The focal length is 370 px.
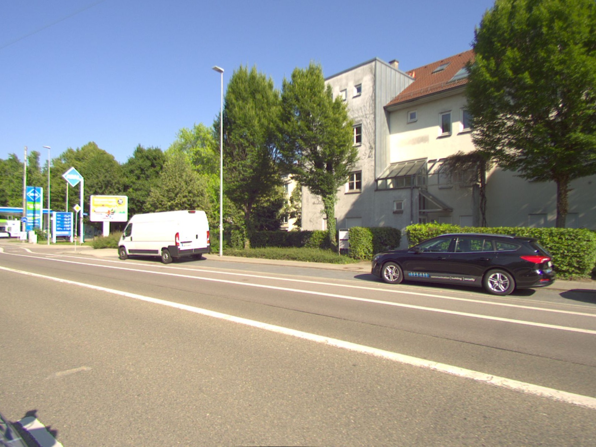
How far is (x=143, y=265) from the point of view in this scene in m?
17.0

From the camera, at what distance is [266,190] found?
21169 millimetres

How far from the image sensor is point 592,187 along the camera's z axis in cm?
1609

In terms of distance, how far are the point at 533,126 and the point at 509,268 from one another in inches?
245

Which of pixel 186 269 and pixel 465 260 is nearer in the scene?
pixel 465 260

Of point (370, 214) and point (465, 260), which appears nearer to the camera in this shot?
point (465, 260)

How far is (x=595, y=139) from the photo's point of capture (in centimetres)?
1095

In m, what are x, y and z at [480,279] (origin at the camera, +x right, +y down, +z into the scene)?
(4.52, 1.36, 9.48)

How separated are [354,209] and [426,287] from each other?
12794 millimetres

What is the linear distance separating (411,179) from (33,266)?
18.3 m

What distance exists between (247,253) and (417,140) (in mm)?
11506

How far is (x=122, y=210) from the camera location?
41203 millimetres

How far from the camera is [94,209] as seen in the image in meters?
40.5

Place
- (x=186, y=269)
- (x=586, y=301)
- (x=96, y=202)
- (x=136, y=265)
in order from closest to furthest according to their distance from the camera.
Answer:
(x=586, y=301), (x=186, y=269), (x=136, y=265), (x=96, y=202)

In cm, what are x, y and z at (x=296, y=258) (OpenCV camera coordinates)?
(-9, 163, 1773)

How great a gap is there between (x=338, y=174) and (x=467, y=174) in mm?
7107

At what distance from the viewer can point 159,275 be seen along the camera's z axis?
41.9 ft

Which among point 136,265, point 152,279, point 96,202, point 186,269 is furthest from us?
point 96,202

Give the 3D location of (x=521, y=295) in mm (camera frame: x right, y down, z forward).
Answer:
(5270, 1666, 9080)

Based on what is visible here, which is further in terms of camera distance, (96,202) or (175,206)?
(96,202)

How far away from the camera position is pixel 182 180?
3301 centimetres

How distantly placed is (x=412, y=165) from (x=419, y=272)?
13134 mm

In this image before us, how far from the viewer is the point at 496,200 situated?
18.7m
